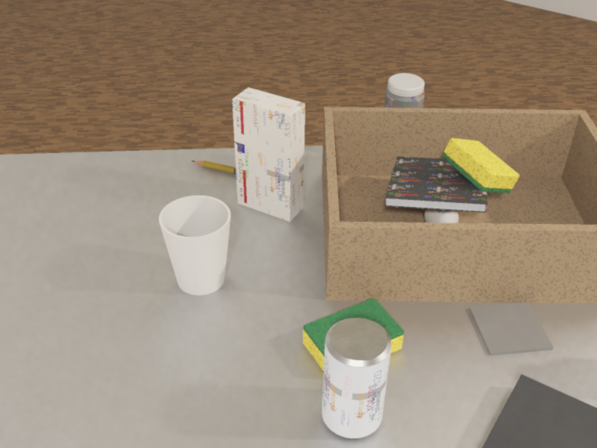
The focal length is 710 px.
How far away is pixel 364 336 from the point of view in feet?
2.347

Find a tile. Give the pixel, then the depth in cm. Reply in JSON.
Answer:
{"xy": [510, 328], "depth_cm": 88.8}

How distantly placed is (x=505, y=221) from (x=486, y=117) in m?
0.162

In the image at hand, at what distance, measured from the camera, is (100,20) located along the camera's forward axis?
3.881 meters

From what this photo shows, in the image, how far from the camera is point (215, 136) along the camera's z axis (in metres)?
2.933

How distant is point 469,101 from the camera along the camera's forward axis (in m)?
3.195

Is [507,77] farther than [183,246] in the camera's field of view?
Yes

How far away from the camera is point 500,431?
0.742 metres

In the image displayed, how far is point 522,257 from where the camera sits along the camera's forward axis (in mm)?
884

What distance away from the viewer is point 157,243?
3.347ft

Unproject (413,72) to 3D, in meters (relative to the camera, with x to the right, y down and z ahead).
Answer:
(0.552, -0.727, 3.421)

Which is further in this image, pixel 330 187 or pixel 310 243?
pixel 310 243

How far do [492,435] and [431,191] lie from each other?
344 millimetres

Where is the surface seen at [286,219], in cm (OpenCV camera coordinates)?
(-1.8, -0.7, 106.2)

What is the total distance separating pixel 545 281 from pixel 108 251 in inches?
23.20

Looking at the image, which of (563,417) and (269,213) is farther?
(269,213)

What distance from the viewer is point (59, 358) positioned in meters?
0.848

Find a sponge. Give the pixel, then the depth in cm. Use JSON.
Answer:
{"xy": [480, 166], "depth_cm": 95.5}

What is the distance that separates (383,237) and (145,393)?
0.331 metres
